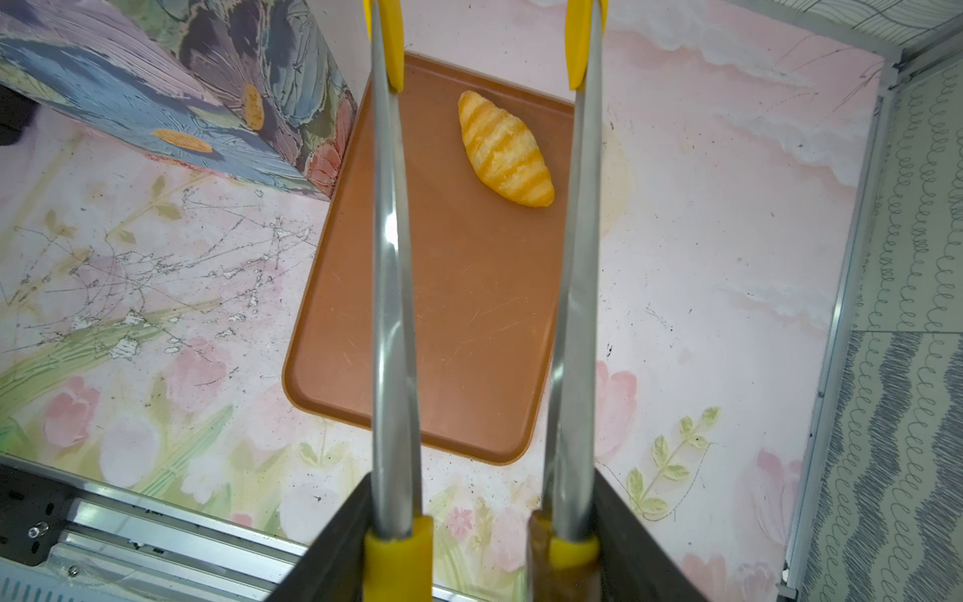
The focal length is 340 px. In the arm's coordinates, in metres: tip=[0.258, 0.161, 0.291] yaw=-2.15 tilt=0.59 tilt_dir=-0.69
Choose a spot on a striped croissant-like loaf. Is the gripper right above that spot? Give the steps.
Striped croissant-like loaf: pixel (506, 159)
Spot straight below the gripper: (461, 379)
Error right in the image ~ 0.043 m
Error up in the image ~ 0.207 m
Image right, in the arm's axes = (cos(yaw), sin(yaw)) = (cos(-2.15), sin(-2.15)) = (-0.547, -0.837)
Image up, in the arm's axes = (-sin(yaw), cos(yaw)) = (0.837, -0.547)
Move = error right * image right + error up * image up = 0.043 * (-0.547, -0.837) + 0.207 * (0.837, -0.547) = (0.150, -0.149) m
Target = tip + move = (0.258, 0.161) + (0.150, -0.149) = (0.408, 0.012) m
Length of the move = sqrt(0.150**2 + (-0.149)**2) = 0.211 m
Lined up (within 0.02 m)? 0.211 >= 0.02, so no
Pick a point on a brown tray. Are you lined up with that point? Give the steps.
Brown tray: pixel (486, 245)
Spot straight below the gripper: (461, 379)
Error right in the image ~ 0.026 m
Error up in the image ~ 0.137 m
Image right, in the arm's axes = (cos(yaw), sin(yaw)) = (cos(-2.15), sin(-2.15)) = (-0.547, -0.837)
Image up, in the arm's axes = (-sin(yaw), cos(yaw)) = (0.837, -0.547)
Move = error right * image right + error up * image up = 0.026 * (-0.547, -0.837) + 0.137 * (0.837, -0.547) = (0.100, -0.097) m
Target = tip + move = (0.258, 0.161) + (0.100, -0.097) = (0.358, 0.064) m
Length of the move = sqrt(0.100**2 + (-0.097)**2) = 0.139 m
Lined up (within 0.02 m)? 0.139 >= 0.02, so no
